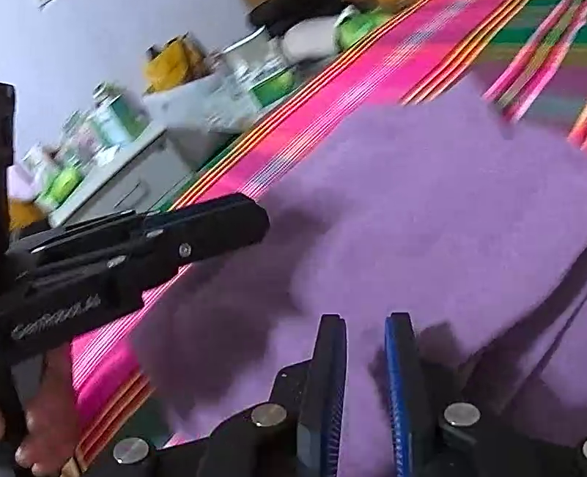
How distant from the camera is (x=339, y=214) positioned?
22.1 centimetres

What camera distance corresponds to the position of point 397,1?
791mm

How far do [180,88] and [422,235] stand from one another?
51.41 inches

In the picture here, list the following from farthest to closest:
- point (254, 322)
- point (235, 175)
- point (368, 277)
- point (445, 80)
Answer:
point (235, 175) > point (445, 80) > point (254, 322) > point (368, 277)

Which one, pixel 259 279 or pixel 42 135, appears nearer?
pixel 259 279

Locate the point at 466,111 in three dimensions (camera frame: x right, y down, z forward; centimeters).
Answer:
(9.0, -6.7, 21.7)

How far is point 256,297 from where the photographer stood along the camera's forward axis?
0.215 metres

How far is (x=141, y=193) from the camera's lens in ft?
3.895

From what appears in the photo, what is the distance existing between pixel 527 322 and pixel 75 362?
297mm

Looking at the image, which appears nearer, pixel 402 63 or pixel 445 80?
pixel 445 80

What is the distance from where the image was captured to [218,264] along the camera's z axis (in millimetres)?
247

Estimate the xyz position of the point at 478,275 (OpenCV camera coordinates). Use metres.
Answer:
(0.066, 0.014, 0.153)

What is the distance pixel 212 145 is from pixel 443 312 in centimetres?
149.7

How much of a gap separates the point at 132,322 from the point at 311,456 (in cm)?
23.7

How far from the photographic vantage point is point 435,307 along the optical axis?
15.4 cm

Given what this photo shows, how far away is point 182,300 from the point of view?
0.799ft

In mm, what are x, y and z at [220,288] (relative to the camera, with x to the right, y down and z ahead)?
(-38, 26, 232)

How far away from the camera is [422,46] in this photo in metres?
0.374

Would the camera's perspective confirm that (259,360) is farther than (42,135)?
No

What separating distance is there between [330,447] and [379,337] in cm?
8.3

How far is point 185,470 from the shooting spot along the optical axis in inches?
2.94

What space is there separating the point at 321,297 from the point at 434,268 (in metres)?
0.050

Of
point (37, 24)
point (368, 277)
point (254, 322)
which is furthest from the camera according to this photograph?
point (37, 24)
